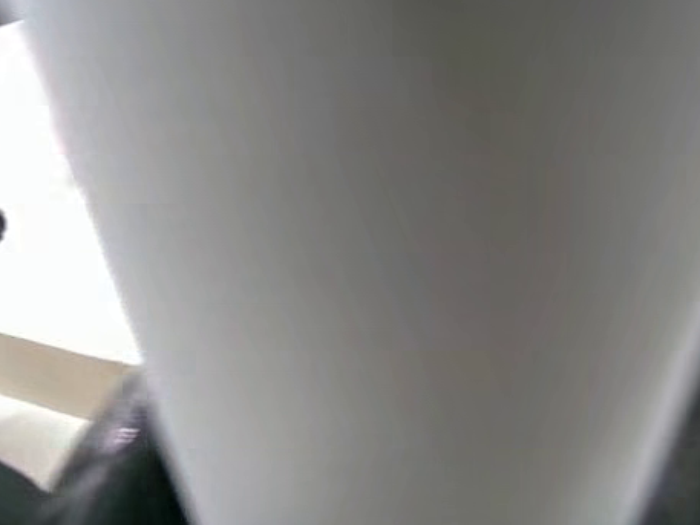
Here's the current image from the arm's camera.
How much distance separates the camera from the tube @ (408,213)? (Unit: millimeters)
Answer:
Roughly 45 millimeters
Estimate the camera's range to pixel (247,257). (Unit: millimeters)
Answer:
Roughly 48 millimeters
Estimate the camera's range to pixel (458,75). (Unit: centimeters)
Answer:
Roughly 3.9 centimeters
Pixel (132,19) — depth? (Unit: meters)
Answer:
Roughly 0.040 meters
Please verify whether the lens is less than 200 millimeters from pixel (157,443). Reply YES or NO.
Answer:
YES
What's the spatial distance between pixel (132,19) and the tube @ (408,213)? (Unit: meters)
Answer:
Roughly 0.023 meters
